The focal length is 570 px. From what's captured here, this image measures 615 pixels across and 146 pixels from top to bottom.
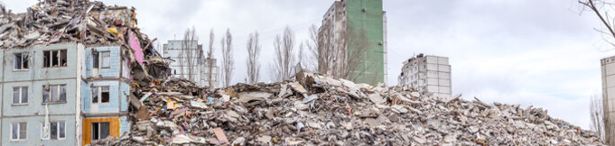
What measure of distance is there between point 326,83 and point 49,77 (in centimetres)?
1130

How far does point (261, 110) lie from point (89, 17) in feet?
29.9

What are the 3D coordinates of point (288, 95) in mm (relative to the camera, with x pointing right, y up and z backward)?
(-769, -904, -23089)

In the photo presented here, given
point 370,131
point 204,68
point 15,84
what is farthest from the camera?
point 204,68

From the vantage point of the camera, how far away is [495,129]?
21831 mm

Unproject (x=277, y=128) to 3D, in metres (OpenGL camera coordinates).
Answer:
(-1.05, -1.96, -19.97)

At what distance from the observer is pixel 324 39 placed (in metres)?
36.3

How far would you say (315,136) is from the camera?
19.2 metres

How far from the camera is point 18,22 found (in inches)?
983

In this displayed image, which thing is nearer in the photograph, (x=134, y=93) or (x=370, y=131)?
(x=370, y=131)

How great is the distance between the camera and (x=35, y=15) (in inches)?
993

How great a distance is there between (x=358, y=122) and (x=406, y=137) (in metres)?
1.82

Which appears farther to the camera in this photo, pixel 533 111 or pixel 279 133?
pixel 533 111

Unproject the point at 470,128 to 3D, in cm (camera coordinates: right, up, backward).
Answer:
(614, -209, -2134)

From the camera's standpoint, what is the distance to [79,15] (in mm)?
25003

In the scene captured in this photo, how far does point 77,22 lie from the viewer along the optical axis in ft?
79.5

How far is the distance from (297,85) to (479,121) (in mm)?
7488

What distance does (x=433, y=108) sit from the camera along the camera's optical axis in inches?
924

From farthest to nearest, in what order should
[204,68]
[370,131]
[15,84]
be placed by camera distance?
[204,68] > [15,84] > [370,131]

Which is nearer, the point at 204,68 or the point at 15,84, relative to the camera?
the point at 15,84

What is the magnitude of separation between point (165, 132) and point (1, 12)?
1217cm

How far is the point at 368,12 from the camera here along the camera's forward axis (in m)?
44.3

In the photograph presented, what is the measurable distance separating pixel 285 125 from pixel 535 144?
9.42 meters
